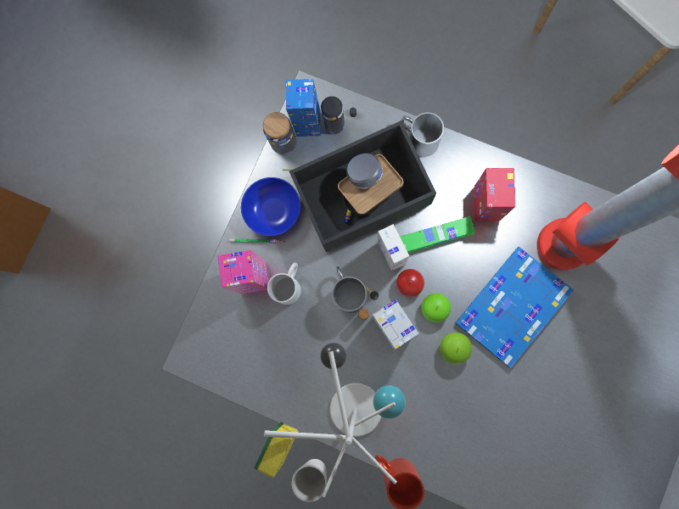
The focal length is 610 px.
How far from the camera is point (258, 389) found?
1543 millimetres

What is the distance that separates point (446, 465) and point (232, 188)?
1.252 m

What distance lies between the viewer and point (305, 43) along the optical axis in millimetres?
2314

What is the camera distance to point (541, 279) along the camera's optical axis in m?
1.523

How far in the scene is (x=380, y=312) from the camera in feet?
4.553

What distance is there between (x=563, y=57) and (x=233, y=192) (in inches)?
51.46

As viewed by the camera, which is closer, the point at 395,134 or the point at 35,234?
the point at 395,134

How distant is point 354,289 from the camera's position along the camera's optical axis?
1.561m

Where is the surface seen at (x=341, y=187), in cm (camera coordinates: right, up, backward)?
(0.5, 16.8, -153.0)

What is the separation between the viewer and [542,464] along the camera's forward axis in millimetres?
1483

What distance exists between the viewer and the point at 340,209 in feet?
5.224

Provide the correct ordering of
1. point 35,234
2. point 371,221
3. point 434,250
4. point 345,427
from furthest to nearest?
point 35,234 > point 434,250 > point 371,221 > point 345,427

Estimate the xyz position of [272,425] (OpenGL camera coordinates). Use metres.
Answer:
(-0.231, -0.593, -2.128)

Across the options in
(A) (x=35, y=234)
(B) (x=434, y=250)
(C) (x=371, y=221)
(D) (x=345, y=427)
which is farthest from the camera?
(A) (x=35, y=234)

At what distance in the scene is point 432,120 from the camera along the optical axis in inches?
60.76

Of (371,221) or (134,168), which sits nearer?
(371,221)

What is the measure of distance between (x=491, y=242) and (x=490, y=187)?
0.201 meters

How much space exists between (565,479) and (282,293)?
82.4cm

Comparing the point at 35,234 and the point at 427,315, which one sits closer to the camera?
the point at 427,315

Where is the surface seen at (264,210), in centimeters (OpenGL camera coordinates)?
(-19.6, 11.4, -160.2)

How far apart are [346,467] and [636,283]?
1.121 meters

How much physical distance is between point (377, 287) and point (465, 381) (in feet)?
1.047

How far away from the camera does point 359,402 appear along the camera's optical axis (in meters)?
1.512
